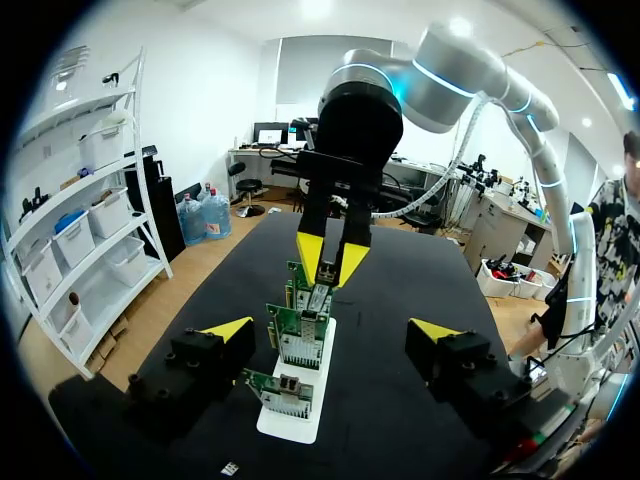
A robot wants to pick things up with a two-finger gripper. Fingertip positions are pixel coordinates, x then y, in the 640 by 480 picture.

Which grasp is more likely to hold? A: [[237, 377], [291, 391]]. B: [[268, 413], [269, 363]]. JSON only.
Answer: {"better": "B", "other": "finger_hits_object"}

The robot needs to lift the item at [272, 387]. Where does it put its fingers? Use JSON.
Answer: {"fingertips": [[236, 378], [324, 402]]}

